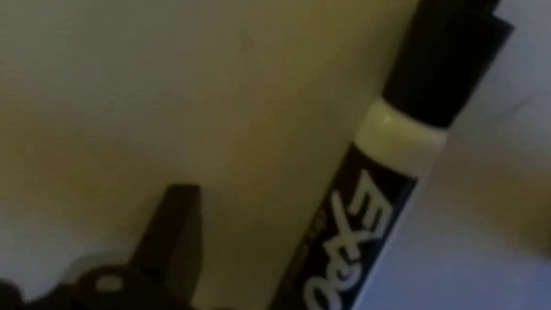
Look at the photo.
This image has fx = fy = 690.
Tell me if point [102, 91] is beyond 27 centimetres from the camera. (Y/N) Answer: N
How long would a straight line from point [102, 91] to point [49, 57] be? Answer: That's roughly 1.3 centimetres.
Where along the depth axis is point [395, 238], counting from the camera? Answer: About 15.8 centimetres.
